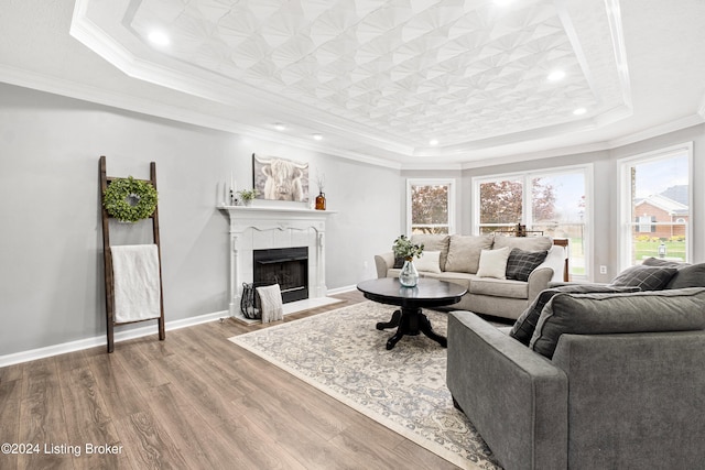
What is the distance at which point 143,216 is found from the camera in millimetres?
3215

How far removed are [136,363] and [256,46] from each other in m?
2.76

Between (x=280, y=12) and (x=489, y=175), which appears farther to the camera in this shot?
(x=489, y=175)

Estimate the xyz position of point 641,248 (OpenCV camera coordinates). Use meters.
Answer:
(4.14, 0.19, 4.72)

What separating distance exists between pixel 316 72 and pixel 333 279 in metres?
3.25

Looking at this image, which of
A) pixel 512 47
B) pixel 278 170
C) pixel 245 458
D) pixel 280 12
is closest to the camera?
pixel 245 458

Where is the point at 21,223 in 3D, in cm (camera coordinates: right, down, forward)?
(-277, -9, 276)

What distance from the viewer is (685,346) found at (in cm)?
124

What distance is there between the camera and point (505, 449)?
53.3 inches

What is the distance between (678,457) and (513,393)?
0.67 metres

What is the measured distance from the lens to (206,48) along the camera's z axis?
8.82 ft

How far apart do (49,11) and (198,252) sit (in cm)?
239

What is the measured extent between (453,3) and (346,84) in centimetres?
139

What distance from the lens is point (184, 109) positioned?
365 centimetres

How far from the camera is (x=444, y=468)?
4.99 ft

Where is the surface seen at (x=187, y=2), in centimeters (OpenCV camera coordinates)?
(-107, -151, 215)

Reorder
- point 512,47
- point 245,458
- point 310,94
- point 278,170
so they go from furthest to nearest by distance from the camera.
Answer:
point 278,170 → point 310,94 → point 512,47 → point 245,458

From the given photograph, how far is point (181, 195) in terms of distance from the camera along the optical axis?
3682 mm

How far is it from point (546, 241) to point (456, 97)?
2.13 m

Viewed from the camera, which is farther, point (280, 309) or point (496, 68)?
point (280, 309)

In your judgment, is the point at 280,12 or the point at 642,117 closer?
the point at 280,12

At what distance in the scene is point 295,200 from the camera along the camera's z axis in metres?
4.82

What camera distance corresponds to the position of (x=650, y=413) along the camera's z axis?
125 cm
